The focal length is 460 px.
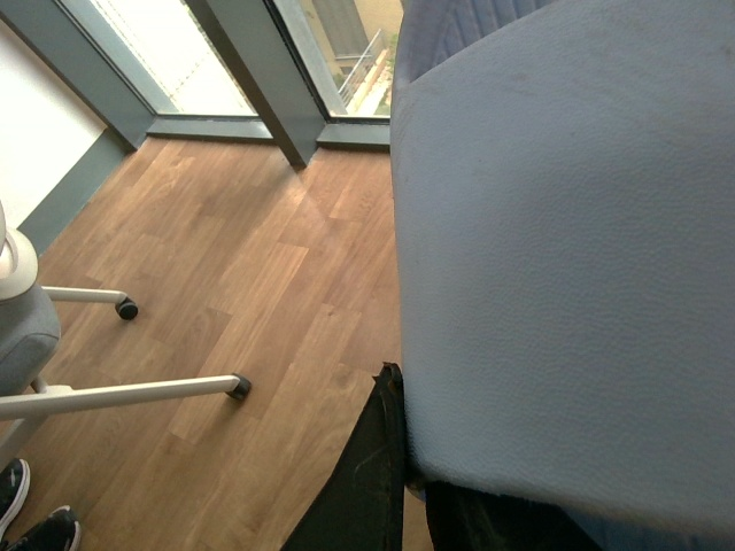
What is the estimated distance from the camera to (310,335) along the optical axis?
954 millimetres

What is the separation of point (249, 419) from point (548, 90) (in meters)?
0.910

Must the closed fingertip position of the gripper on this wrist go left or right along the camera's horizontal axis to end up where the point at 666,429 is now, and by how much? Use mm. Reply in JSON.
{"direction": "right", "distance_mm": 30}

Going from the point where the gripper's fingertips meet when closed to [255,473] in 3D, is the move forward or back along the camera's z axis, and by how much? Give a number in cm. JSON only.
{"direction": "forward", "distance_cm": 72.1}

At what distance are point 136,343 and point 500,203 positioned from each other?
1.216 meters

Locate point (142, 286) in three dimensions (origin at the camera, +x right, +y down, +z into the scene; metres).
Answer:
(-0.606, 0.012, 1.235)

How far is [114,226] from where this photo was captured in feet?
4.765

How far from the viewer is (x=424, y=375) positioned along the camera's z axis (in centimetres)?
7.6

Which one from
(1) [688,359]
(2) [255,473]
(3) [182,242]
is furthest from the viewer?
(3) [182,242]

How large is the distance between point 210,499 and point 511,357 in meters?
0.908

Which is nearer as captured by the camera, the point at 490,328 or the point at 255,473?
the point at 490,328

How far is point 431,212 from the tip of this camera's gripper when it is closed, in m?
0.042

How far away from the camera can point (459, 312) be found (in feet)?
0.230

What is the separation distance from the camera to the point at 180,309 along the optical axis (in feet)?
3.715

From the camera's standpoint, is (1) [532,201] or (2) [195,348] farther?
(2) [195,348]

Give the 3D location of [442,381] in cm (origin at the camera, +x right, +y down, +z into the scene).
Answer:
(1.2, 1.6, 7.2)

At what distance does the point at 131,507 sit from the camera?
881 millimetres

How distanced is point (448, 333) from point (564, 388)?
0.060 feet

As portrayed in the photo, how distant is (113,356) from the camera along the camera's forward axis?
1124mm

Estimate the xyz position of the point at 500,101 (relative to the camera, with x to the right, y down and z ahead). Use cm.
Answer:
(2.1, -2.8, 7.1)

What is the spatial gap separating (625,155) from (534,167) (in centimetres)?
1.2

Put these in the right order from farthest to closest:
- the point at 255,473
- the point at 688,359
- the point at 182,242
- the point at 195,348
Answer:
the point at 182,242
the point at 195,348
the point at 255,473
the point at 688,359

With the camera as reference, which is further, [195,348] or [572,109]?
[195,348]

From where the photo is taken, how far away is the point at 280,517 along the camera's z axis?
0.764m

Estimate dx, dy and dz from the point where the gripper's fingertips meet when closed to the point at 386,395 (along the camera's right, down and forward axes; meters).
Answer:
(-0.006, -0.002, -0.024)

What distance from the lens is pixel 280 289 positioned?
1053 millimetres

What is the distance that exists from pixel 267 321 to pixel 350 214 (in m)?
0.327
